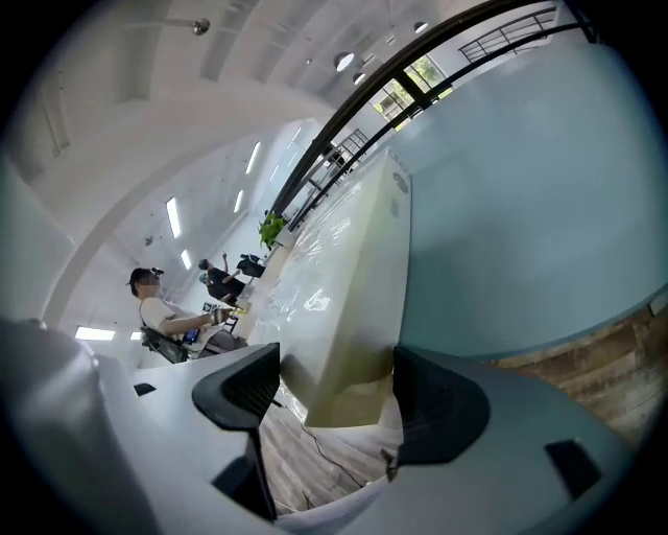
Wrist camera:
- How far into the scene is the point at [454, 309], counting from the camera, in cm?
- 8.2 centimeters
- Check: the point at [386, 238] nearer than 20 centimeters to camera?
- Yes
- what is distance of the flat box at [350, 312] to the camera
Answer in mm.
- 84 millimeters
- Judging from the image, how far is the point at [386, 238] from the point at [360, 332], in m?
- 0.080 meters
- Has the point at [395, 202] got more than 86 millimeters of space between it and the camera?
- Yes
